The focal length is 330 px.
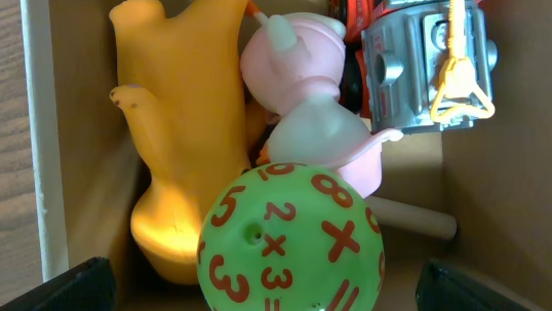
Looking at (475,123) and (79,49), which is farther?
(475,123)

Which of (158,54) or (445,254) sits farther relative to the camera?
(445,254)

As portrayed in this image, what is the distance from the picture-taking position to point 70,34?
0.421ft

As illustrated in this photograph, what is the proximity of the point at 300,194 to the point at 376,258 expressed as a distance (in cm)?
3.0

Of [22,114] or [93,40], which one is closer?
[93,40]

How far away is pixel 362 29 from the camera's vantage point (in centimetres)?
16.4

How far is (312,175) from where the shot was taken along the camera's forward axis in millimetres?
110

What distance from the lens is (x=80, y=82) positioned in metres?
0.133

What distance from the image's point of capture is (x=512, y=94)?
15.2 cm

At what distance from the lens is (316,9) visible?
0.669 ft

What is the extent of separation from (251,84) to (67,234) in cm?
10.0

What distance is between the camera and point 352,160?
0.148 m

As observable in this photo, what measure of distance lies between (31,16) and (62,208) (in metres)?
0.068

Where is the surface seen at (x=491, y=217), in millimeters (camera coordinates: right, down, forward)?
(109, 31, 173)

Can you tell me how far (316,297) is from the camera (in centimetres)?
9.5

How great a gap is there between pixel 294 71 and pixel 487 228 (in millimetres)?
129

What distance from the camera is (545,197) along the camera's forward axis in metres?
0.139

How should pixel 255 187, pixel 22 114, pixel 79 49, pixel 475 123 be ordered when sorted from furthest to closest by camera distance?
1. pixel 22 114
2. pixel 475 123
3. pixel 79 49
4. pixel 255 187

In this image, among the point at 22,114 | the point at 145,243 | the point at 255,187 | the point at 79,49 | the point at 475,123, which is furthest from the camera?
the point at 22,114

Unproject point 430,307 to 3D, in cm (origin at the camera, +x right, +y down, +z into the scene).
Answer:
(4.2, 4.2, 9.2)

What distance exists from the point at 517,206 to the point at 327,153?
9.0cm

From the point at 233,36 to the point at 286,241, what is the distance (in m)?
0.102

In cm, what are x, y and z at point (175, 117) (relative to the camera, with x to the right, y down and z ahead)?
(-4.4, -1.7, 14.6)
